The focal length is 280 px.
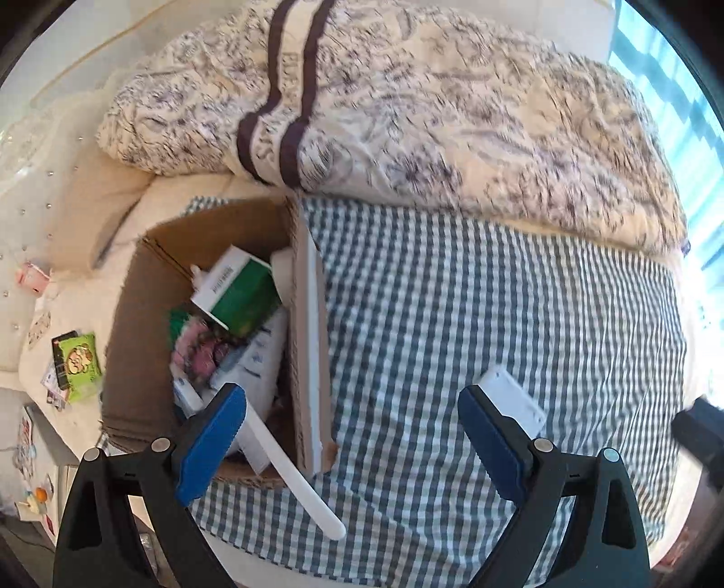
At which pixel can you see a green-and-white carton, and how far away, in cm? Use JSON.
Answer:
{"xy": [235, 290], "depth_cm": 30.0}

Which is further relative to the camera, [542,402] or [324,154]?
[324,154]

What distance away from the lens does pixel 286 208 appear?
0.914 feet

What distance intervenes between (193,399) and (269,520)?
0.577 ft

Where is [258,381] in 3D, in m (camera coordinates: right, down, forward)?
(-0.100, 0.077, 0.274)

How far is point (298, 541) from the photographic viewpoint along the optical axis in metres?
0.243

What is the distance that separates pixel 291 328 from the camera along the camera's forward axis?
0.213m

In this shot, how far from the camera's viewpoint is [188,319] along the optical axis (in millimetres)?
330

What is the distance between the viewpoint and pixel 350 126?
0.407 m

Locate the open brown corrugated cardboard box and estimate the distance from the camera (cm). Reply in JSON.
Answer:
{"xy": [150, 290], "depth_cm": 28.8}

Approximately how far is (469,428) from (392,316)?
263 mm

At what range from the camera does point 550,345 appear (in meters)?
0.310

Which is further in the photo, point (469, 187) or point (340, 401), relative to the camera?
point (469, 187)

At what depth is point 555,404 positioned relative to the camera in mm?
280

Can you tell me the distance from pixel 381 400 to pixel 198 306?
0.798 feet

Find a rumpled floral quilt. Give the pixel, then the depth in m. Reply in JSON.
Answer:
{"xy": [453, 118], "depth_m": 0.380}

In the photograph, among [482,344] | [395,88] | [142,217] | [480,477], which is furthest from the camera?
[142,217]

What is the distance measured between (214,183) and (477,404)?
63.1 centimetres

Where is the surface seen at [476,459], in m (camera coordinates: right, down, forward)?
(0.143, 0.178, 0.270)

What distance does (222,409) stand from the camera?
8.7 centimetres
